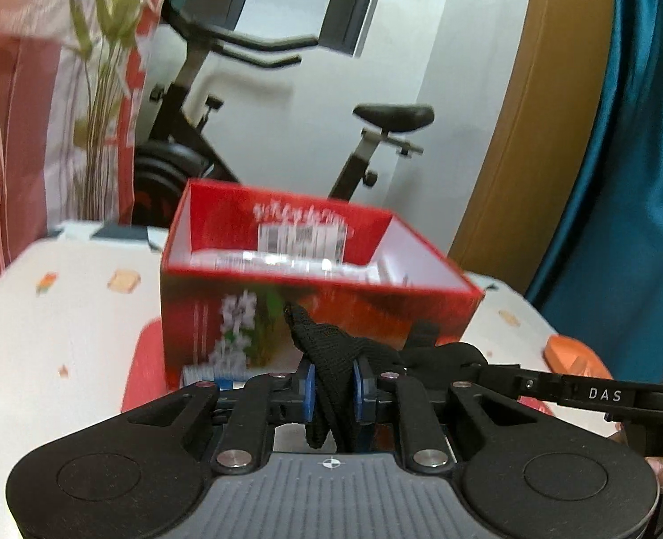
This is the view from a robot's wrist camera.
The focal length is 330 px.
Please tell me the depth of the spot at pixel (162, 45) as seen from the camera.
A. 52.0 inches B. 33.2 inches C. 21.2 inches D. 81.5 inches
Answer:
B
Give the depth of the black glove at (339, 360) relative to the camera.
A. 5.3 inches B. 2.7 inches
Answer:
A
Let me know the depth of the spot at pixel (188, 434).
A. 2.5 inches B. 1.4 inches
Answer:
A
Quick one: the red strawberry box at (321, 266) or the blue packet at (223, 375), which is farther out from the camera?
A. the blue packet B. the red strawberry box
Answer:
B
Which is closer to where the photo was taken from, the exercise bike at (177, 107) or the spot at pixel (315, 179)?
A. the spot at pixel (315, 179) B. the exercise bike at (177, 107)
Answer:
B
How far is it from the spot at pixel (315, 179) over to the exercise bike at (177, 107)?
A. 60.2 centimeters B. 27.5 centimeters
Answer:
A
